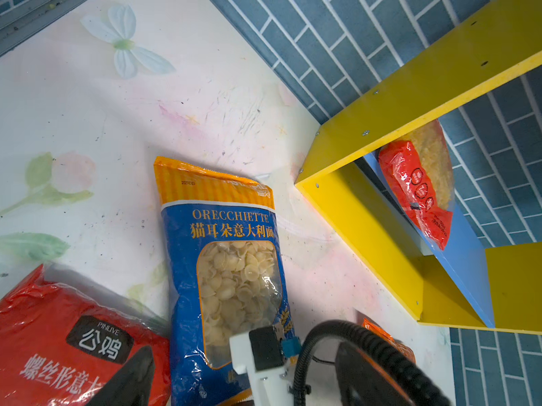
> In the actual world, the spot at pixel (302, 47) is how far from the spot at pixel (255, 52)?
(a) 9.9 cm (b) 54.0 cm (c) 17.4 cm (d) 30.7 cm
(a)
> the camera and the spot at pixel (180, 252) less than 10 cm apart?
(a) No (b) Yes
(a)
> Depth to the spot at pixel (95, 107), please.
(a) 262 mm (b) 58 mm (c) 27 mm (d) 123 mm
(a)
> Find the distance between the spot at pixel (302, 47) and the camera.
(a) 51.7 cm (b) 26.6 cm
(a)
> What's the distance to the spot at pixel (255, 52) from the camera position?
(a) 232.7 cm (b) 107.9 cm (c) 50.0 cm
(c)
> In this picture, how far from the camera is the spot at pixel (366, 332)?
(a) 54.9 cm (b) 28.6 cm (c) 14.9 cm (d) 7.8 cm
(d)
